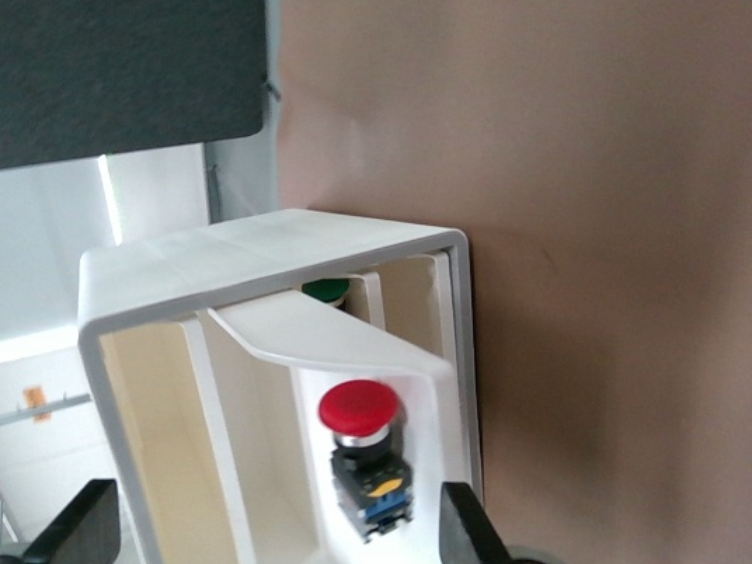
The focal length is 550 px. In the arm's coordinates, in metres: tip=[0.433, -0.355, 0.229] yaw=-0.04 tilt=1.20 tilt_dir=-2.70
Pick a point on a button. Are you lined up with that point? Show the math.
Button: pixel (362, 438)
Spot straight below the gripper: right of the picture
Offset right in the picture ≈ -0.061 m
Offset up in the picture ≈ -0.050 m
Picture right, in the arm's axes = (cos(yaw), sin(yaw)) = (cos(-0.04), sin(-0.04)) = (0.999, -0.040)
Picture up, in the arm's axes = (-sin(yaw), cos(yaw)) = (0.040, 0.999)
Move = offset right × picture right + offset up × picture up = -0.061 × (0.999, -0.040) + (-0.050) × (0.040, 0.999) = (-0.063, -0.048) m
New position = tip + move = (0.433, -0.355) + (-0.063, -0.048) = (0.370, -0.403) m
Distance to move = √((-0.063)² + (-0.048)²) = 0.079 m
Lined up (within 0.02 m)? 0.079 ≥ 0.02, so no
